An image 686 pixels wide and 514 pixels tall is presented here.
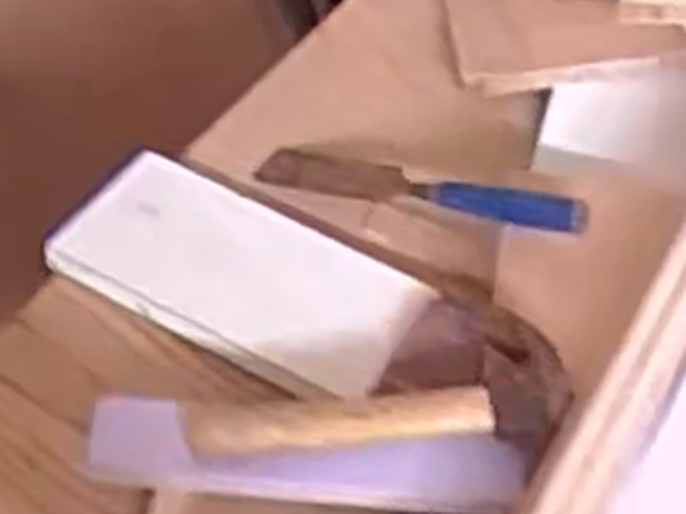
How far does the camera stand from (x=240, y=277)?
942 mm

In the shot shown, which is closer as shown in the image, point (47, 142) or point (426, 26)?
point (426, 26)

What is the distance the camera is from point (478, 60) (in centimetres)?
110.7

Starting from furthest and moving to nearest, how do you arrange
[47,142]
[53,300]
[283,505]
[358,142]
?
[47,142]
[358,142]
[53,300]
[283,505]

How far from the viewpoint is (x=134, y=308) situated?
92.5cm

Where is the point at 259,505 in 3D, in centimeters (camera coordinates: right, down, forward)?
(-4.8, 14.3, 84.5)

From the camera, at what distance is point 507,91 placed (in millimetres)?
1082

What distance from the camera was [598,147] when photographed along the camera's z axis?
1056mm

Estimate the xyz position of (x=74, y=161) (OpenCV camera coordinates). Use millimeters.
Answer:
(-287, -102, 1565)

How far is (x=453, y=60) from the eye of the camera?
111.0 centimetres

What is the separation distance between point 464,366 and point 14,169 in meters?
0.809

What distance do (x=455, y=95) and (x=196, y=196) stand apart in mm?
234

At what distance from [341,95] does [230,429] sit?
40.5 centimetres

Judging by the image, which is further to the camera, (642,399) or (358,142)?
(358,142)

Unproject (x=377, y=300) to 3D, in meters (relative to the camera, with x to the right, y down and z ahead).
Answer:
(0.022, 0.027, 0.920)

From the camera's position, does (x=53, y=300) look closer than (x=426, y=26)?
Yes

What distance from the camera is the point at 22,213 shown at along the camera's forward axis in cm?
151.2

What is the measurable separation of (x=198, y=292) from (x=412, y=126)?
261 millimetres

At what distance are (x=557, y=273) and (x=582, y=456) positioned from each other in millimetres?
141

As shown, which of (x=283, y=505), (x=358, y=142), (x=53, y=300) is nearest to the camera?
(x=283, y=505)

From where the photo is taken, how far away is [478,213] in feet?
3.154

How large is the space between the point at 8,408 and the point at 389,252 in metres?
0.276

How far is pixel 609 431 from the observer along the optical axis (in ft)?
2.606
